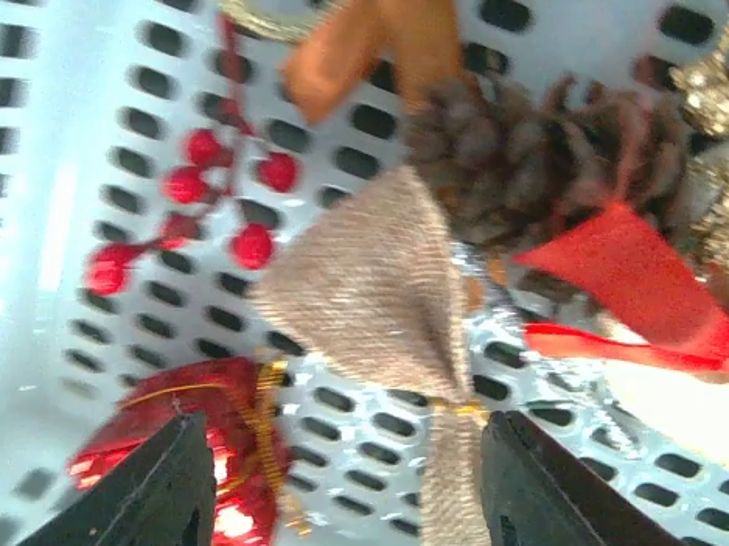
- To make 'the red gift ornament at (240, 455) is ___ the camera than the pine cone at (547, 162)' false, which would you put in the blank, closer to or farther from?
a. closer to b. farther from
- a.
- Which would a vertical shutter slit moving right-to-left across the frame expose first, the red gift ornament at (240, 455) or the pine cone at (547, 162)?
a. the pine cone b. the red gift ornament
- a.
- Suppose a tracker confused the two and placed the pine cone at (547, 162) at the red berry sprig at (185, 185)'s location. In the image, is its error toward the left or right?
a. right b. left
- b.
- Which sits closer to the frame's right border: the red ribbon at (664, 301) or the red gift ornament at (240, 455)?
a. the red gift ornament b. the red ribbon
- b.
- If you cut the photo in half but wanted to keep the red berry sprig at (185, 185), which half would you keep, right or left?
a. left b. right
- a.
